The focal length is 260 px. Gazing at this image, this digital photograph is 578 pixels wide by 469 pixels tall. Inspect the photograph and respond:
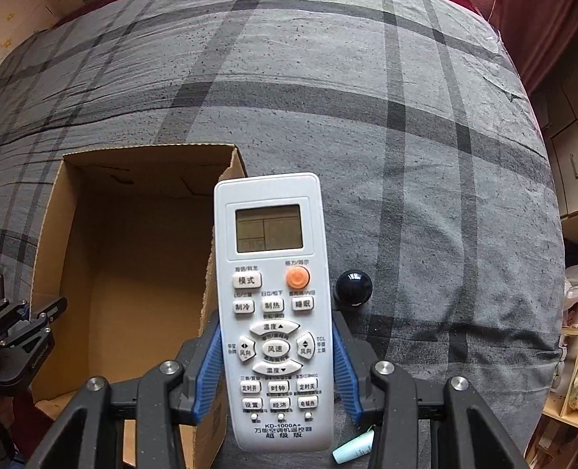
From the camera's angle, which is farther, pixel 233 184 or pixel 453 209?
pixel 453 209

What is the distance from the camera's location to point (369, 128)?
0.325 meters

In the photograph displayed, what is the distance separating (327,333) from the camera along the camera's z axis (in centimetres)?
9.9

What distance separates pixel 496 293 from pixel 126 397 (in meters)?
0.388

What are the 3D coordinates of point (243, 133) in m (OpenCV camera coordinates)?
(-0.059, -0.135, 0.327)

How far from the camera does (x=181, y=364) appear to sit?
0.244ft

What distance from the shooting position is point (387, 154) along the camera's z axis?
0.316 m

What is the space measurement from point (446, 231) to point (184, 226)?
0.321 m

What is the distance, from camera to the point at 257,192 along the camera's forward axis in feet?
0.357

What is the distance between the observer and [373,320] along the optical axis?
0.269 m

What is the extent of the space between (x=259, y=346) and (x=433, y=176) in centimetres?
31.7

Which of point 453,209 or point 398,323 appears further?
point 453,209

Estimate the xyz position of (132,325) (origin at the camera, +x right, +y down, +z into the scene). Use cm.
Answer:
(-19.6, 11.2, 27.1)

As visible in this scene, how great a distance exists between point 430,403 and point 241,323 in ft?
0.254

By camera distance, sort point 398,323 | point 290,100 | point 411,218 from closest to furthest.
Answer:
point 398,323 → point 411,218 → point 290,100

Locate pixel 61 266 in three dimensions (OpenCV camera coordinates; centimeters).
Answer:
(-26.1, 3.2, 21.5)

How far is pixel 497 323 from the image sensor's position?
0.251 m

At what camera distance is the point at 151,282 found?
0.283 metres

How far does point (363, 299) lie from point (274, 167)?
0.607 feet

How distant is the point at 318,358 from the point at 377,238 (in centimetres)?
21.8

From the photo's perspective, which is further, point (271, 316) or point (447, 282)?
point (447, 282)

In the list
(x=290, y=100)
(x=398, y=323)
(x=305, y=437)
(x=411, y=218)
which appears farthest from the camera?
(x=290, y=100)

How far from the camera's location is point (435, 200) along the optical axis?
299mm
